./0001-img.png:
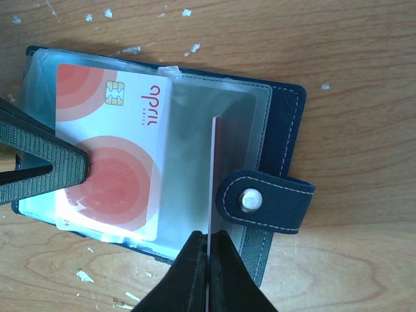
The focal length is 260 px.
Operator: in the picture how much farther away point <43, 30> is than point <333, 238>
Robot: 3.0 centimeters
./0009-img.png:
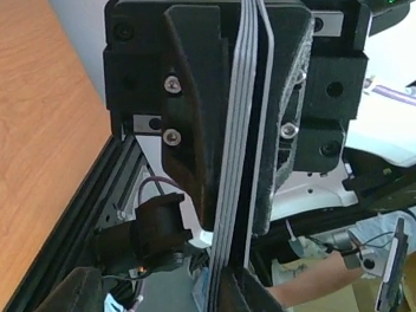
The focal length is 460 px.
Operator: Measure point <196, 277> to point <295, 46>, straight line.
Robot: 86.7 centimeters
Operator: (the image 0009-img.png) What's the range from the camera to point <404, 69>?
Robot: 79.2 centimeters
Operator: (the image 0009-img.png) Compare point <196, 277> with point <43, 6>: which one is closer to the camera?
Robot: point <43, 6>
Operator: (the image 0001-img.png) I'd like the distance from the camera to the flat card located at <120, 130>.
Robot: 12.5 centimeters
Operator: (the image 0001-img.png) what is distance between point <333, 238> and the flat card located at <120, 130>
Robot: 11.4 centimeters
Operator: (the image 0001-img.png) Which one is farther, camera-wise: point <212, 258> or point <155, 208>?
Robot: point <155, 208>
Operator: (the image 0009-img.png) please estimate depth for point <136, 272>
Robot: 62.7 centimeters
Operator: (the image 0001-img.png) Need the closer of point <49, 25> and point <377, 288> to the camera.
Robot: point <377, 288>
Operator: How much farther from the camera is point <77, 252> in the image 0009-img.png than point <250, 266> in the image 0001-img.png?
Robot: 45.8 centimeters
